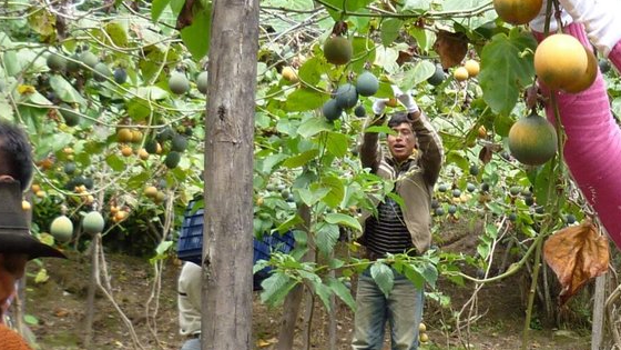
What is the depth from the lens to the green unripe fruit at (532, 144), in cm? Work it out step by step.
Edges: (533, 113), (533, 167)
Real size across the view ≈ 7.0 cm
Apparent size = 167 − 113 = 54 px
Focal length ≈ 1350 px
Distance = focal length × real size ÷ apparent size = 1350 × 7.0 ÷ 54 = 175.0 cm
